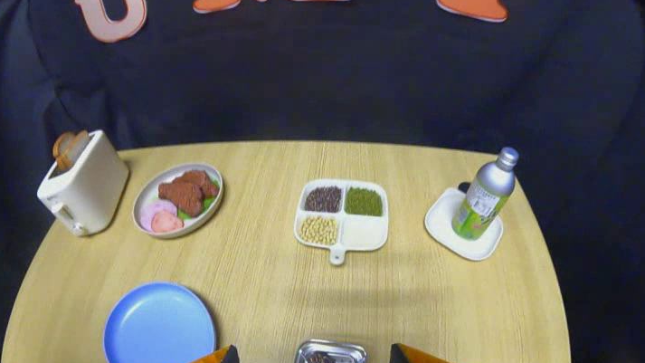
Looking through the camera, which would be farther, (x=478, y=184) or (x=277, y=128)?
(x=277, y=128)

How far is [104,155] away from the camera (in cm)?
51.9

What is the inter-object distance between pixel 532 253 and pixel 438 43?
0.518m

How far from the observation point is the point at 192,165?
0.599 meters

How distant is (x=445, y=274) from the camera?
408 mm

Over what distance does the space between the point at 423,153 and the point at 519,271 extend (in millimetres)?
362

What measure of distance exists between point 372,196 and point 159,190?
0.425 metres

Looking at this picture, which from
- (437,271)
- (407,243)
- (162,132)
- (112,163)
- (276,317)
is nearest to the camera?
(276,317)

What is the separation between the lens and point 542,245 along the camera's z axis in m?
0.440

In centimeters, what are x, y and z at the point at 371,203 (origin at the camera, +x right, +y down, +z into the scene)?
(8.6, 4.2, 51.5)

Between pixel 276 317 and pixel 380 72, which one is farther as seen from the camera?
pixel 380 72

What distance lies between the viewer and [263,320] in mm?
362

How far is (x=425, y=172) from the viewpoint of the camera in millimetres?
600

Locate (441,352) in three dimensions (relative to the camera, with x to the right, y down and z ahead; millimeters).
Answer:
(163, 252, 308)

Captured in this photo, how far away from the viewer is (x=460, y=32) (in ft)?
1.681

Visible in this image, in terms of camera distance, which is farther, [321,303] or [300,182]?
[300,182]

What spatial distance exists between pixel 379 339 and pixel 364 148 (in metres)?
0.466

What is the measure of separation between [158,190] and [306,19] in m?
0.514

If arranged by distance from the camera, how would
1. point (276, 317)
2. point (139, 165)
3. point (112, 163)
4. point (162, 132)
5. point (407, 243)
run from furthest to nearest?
point (162, 132) → point (139, 165) → point (112, 163) → point (407, 243) → point (276, 317)

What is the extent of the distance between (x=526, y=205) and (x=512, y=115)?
0.939ft

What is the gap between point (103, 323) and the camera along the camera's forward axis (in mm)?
338

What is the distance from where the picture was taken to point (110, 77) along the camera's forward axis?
0.659m

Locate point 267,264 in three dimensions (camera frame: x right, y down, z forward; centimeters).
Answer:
(-8.6, 14.6, 43.7)
